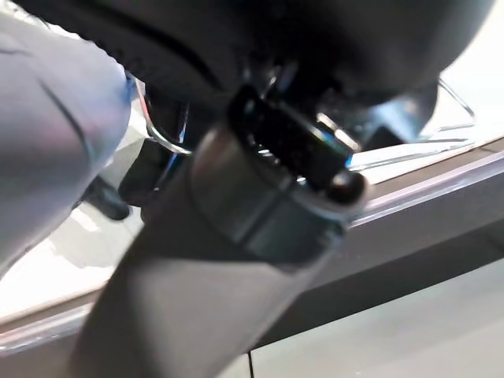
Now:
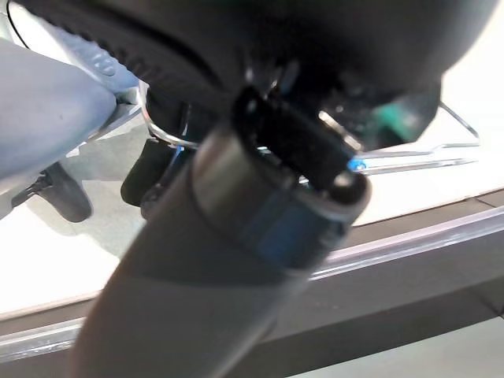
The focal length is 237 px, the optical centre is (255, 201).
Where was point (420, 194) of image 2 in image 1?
[427, 148]
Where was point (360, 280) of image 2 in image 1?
[378, 229]
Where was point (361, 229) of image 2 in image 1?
[374, 187]
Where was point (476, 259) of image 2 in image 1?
[482, 200]
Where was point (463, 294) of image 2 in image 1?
[473, 235]
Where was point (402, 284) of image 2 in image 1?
[416, 230]
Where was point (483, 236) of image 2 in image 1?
[487, 179]
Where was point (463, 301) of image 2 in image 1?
[473, 241]
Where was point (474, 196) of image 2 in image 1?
[478, 146]
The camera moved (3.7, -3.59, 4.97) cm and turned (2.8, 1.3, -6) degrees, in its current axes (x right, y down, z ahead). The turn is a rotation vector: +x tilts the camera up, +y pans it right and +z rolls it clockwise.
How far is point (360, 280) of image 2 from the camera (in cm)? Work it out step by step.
Match in image 1: (378, 229)
Lens distortion: small
Without the rotation = (378, 229) rotated by (-2.8, -1.3, 6) degrees = (368, 253)
Shift in y = 253 - 280 = -27 px
Pixels from centre = 253 - 201 = 52 px
Depth = (focal length * move down - pixels from centre * move ahead) / shift = (237 * (-3.59) - 52 * 4.97) / (-27) = (-850.83 - 258.44) / (-27) = -1109.27 / (-27) = 41.1 cm
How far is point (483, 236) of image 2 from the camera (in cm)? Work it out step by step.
Match in image 1: (487, 179)
Lens distortion: small
Without the rotation = (487, 179) rotated by (-2.8, -1.3, 6) degrees = (477, 214)
Shift in y = 214 - 236 = -22 px
Pixels from centre = 214 - 201 = 13 px
Depth = (focal length * move down - pixels from centre * move ahead) / shift = (237 * (-3.59) - 13 * 4.97) / (-22) = (-850.83 - 64.61) / (-22) = -915.44 / (-22) = 41.6 cm
